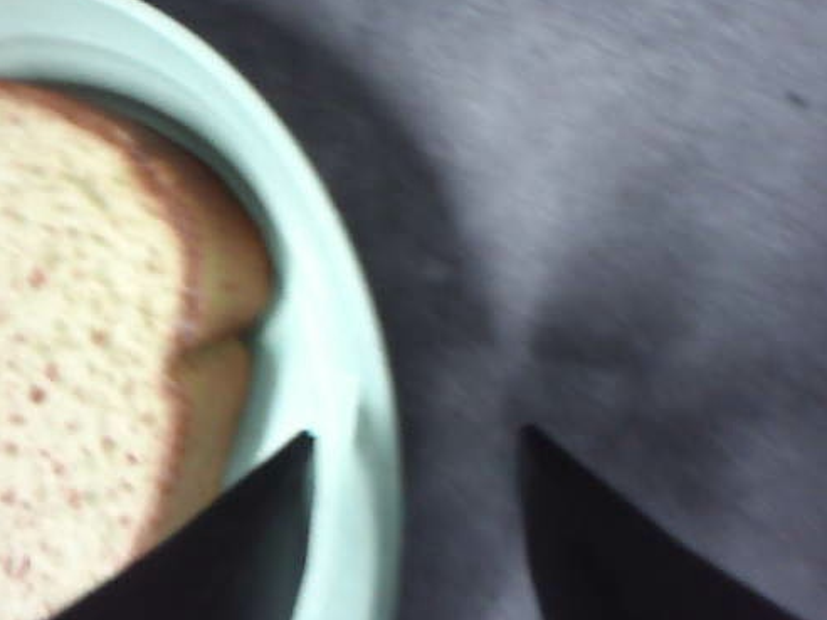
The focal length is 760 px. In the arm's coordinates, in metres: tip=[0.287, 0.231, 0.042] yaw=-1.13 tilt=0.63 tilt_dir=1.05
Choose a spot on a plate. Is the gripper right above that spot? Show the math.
Plate: at (342, 358)
Going straight down, the gripper lands at: (447, 446)
Gap right in the image ≈ -0.016 m
Gap up in the image ≈ 0.015 m
Image right, in the arm's axes = (cos(yaw), sin(yaw)) = (cos(-1.13), sin(-1.13)) = (0.427, -0.904)
Image up, in the arm's axes = (-sin(yaw), cos(yaw)) = (0.904, 0.427)
Move = gap right · image right + gap up · image up = -0.016 · (0.427, -0.904) + 0.015 · (0.904, 0.427) = (0.007, 0.021) m
Goal = tip + move = (0.287, 0.231) + (0.007, 0.021) = (0.294, 0.252) m
Length of the move = √(0.007² + 0.021²) = 0.022 m
Lined up (within 0.02 m)? 0.022 ≥ 0.02, so no
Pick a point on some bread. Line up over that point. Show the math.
Bread: at (15, 358)
Going straight down, the gripper lands at: (447, 446)
Gap right in the image ≈ -0.076 m
Gap up in the image ≈ 0.015 m
Image right, in the arm's axes = (cos(yaw), sin(yaw)) = (cos(-1.13), sin(-1.13)) = (0.427, -0.904)
Image up, in the arm's axes = (-sin(yaw), cos(yaw)) = (0.904, 0.427)
Move = gap right · image right + gap up · image up = -0.076 · (0.427, -0.904) + 0.015 · (0.904, 0.427) = (-0.019, 0.075) m
Goal = tip + move = (0.287, 0.231) + (-0.019, 0.075) = (0.268, 0.306) m
Length of the move = √((-0.019)² + 0.075²) = 0.077 m
Lined up before moving (within 0.02 m)? 0.077 ≥ 0.02, so no
